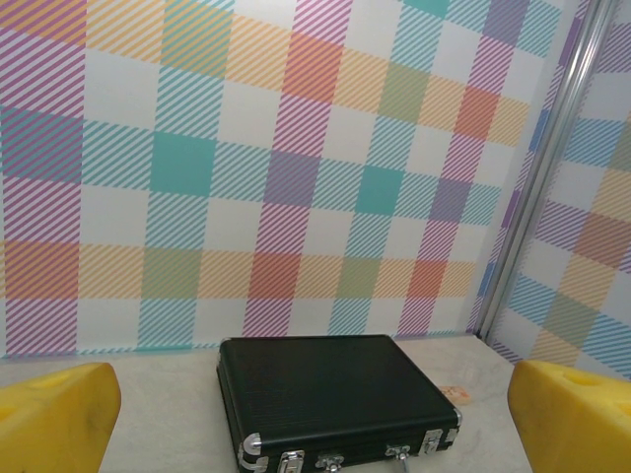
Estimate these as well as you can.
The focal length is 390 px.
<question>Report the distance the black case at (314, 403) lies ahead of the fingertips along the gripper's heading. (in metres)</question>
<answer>0.272</answer>
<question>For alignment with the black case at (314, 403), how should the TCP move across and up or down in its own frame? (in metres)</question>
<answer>right: 0.005, down: 0.322</answer>
